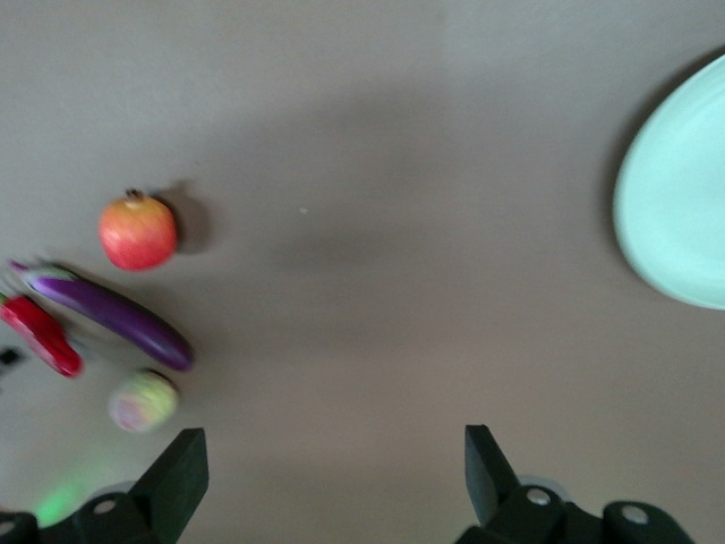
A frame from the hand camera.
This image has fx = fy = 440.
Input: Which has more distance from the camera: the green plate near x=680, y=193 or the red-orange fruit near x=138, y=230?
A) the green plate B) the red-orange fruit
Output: B)
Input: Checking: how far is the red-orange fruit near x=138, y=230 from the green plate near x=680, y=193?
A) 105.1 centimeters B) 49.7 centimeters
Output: B)
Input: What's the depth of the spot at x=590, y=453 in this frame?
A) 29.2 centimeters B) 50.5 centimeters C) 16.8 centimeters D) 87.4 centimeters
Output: B)
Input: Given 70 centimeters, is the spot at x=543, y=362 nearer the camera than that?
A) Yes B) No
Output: A)
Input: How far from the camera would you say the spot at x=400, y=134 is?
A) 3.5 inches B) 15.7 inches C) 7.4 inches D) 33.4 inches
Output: B)
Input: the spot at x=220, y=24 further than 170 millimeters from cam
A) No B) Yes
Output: B)
